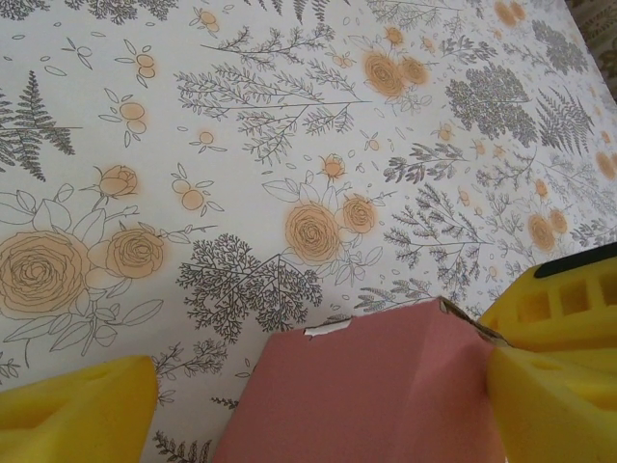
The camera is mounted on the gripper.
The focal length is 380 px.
If the gripper were to line up with the paper box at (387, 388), would it shift left or right?
A: left
B: right
Answer: B
Left or right: which way must the jaws travel to line up with the creased whitish sheet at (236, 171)?
A: right
B: left
Answer: B
how far do I still have to push forward to be even with the creased whitish sheet
A: 16cm
B: 31cm
Answer: A
Depth reading at the paper box?
A: 44cm
B: 21cm
C: 5cm
D: 10cm
Answer: D
